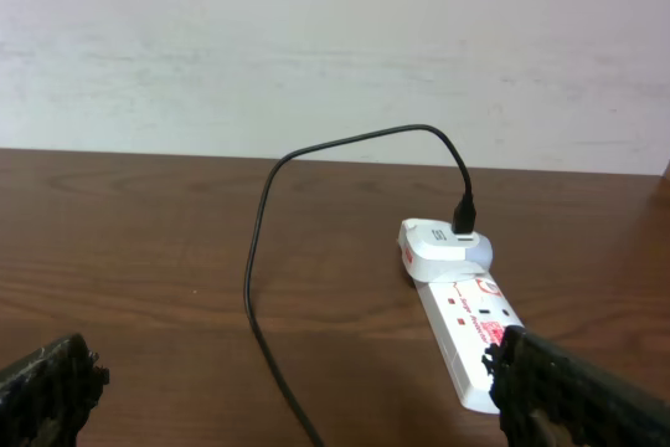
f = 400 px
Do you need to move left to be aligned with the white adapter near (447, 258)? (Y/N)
N.
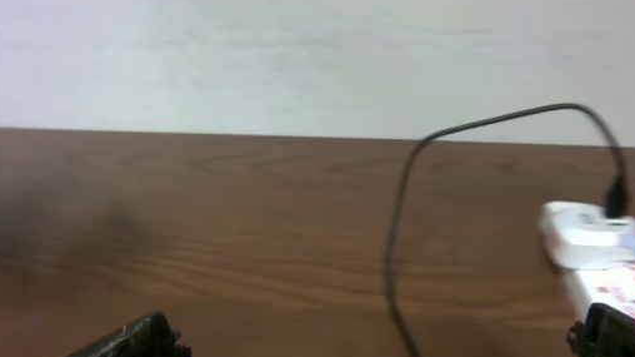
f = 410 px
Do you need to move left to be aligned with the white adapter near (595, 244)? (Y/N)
N.
